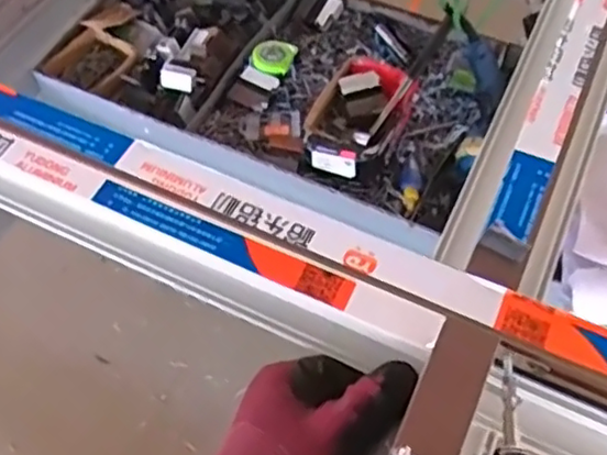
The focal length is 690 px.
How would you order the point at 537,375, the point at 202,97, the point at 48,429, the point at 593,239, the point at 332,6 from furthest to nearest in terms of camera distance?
the point at 48,429 > the point at 332,6 > the point at 202,97 > the point at 593,239 > the point at 537,375

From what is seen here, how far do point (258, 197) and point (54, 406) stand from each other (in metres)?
1.175

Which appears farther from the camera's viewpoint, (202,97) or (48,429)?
(48,429)

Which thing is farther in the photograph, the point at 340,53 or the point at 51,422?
the point at 51,422

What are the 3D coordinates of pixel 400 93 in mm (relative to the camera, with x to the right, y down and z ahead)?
(141, -194, 1011)

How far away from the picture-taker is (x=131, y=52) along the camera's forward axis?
3.859 ft

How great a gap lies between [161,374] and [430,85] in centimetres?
83.4

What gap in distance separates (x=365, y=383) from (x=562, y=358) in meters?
0.100

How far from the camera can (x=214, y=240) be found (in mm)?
377

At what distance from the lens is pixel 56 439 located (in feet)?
4.527

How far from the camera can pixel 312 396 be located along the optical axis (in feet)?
1.213

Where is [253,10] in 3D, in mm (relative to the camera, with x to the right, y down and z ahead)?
(-89, -388, 1233)

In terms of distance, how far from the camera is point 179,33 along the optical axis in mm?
1195

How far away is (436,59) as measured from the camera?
1182 mm

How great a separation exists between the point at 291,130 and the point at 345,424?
0.757m

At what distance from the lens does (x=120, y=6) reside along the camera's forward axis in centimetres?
125.5

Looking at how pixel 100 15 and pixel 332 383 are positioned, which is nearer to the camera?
pixel 332 383

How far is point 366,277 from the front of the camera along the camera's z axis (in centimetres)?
36.5

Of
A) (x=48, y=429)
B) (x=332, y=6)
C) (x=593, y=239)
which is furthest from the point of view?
(x=48, y=429)

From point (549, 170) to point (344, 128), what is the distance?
645mm

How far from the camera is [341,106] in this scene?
103.0 cm

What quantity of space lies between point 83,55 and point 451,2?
0.634 m

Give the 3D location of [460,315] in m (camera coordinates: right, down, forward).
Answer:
(0.079, 0.045, 0.353)
